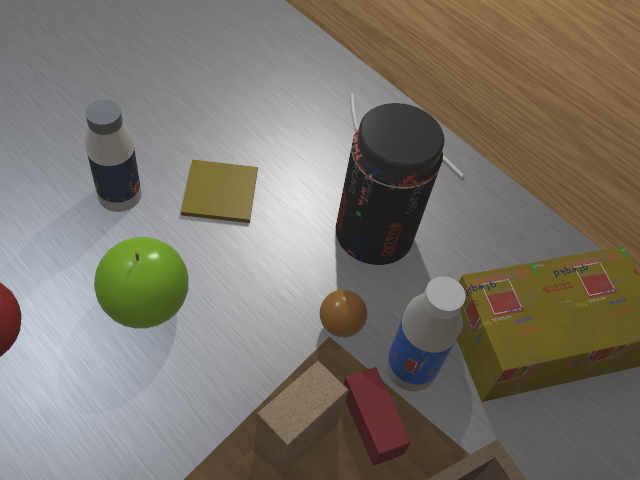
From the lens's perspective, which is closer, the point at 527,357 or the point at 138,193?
the point at 527,357

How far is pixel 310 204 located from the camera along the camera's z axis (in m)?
0.754

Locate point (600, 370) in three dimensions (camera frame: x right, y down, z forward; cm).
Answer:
(25.2, 11.7, 66.2)

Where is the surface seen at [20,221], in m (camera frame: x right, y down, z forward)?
(-0.287, -0.018, 0.708)

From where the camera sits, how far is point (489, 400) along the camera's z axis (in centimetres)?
65.0

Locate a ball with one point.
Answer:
(343, 313)

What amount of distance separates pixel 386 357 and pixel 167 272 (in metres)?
0.209

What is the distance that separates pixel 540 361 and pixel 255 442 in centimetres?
24.1

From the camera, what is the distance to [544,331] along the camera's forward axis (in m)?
0.620

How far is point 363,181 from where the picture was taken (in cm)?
62.7

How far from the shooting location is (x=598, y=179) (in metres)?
0.877

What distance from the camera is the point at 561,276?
0.654 metres

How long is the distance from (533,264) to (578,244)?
5.00 inches

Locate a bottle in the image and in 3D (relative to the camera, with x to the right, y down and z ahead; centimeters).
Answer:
(426, 335), at (8.2, 7.4, 57.1)

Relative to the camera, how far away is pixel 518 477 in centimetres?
48.8

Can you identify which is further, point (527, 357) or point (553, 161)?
point (553, 161)

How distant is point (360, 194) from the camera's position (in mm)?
642

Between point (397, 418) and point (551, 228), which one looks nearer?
point (397, 418)

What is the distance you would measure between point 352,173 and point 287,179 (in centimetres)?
14.4
